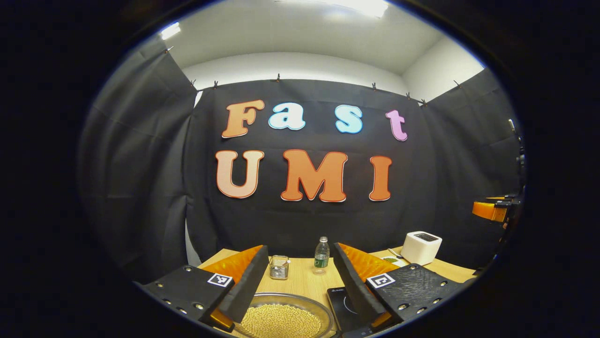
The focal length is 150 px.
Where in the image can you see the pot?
(283, 317)

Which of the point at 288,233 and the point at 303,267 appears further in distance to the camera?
the point at 288,233

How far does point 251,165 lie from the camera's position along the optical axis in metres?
0.838

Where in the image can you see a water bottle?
(321, 256)

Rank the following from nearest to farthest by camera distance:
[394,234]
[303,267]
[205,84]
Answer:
[303,267]
[394,234]
[205,84]

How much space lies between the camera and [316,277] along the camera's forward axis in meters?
0.497

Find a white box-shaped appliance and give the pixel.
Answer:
(421, 248)

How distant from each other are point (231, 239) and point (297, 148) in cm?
77.1

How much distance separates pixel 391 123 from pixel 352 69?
2.661 ft

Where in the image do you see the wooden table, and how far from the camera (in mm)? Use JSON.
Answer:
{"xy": [304, 279], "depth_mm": 483}

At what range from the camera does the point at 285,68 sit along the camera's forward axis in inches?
41.80

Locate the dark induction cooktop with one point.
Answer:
[341, 303]

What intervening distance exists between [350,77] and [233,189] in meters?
1.426

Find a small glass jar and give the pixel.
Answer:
(279, 267)

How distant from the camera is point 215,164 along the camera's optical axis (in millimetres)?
851

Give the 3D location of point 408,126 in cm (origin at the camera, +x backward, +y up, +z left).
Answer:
(-86.2, 38.3, -81.9)

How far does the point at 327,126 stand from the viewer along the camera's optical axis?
0.862m

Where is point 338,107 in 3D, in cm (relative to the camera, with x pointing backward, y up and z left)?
(-86.8, 46.7, -25.3)

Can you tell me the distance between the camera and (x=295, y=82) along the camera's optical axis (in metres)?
0.900

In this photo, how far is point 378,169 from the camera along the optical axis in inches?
32.76

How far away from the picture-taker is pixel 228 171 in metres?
0.833

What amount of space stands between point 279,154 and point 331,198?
16.20 inches

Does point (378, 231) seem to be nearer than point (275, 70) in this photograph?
Yes
